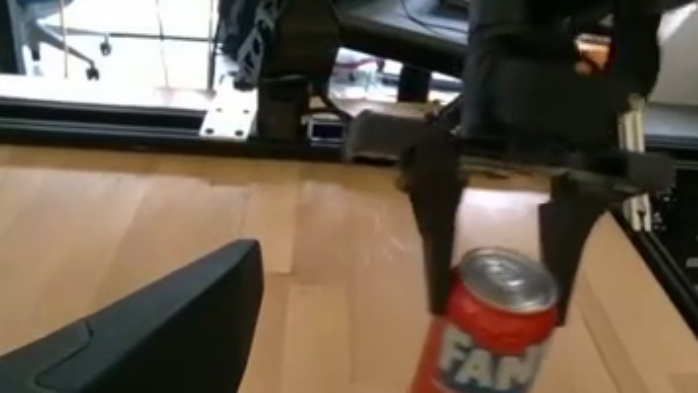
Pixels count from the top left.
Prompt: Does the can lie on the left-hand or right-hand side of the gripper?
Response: right

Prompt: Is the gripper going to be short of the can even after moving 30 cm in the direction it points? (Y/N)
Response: N

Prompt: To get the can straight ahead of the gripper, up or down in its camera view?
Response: down

